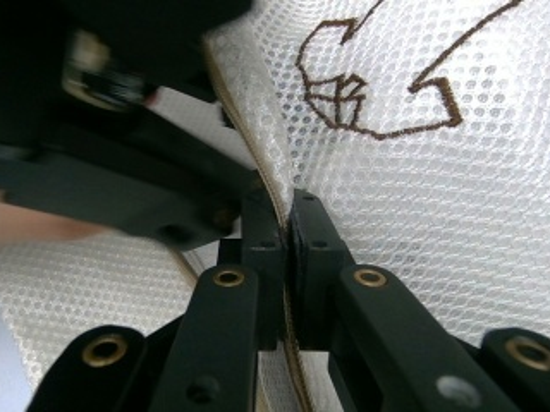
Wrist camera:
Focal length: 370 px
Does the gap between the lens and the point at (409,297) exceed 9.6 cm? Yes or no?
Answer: no
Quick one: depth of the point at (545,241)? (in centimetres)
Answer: 14.1
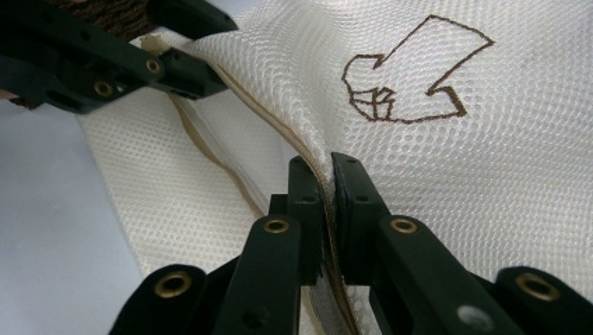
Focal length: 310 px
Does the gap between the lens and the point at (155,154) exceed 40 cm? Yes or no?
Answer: no
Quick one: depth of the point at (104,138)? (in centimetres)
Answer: 18.4
